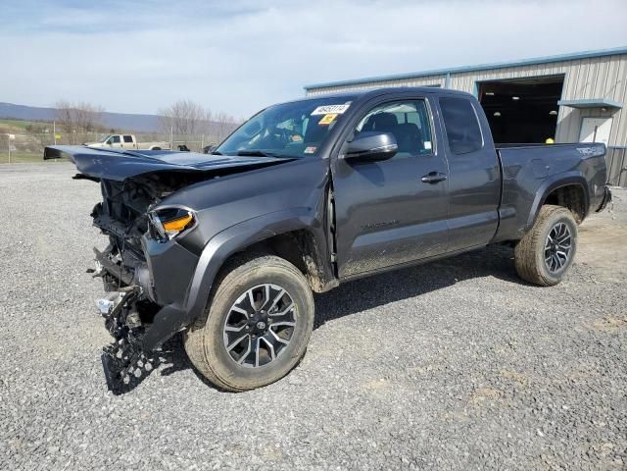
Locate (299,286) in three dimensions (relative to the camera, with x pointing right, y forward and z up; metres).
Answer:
(-0.09, 3.13, -0.33)

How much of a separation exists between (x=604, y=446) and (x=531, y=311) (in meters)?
2.00

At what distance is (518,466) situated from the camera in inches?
93.0

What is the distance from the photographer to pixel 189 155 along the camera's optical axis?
360 centimetres

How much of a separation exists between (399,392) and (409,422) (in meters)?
0.31

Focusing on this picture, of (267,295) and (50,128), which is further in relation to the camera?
(50,128)

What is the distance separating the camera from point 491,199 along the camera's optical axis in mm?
4371

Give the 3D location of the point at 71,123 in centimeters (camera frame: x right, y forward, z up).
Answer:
(-2441, 4788, 1129)

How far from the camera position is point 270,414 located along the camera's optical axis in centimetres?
281

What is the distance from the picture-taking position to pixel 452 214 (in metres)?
4.07

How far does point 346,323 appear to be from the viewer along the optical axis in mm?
4113

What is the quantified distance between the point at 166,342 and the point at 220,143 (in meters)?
1.93

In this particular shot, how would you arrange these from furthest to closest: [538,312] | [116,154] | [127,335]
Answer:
[538,312] > [116,154] > [127,335]

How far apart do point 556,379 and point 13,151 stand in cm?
3861

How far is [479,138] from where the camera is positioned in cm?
438

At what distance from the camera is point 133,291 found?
2.86 meters

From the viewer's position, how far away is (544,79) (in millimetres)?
19109

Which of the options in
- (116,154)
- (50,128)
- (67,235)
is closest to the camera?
(116,154)

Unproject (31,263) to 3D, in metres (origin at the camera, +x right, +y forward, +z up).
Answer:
(-3.36, 5.68, -0.33)

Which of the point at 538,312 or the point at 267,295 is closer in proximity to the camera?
the point at 267,295

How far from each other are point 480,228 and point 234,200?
2.50 m

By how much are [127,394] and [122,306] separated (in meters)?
0.58

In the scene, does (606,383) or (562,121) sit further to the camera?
(562,121)
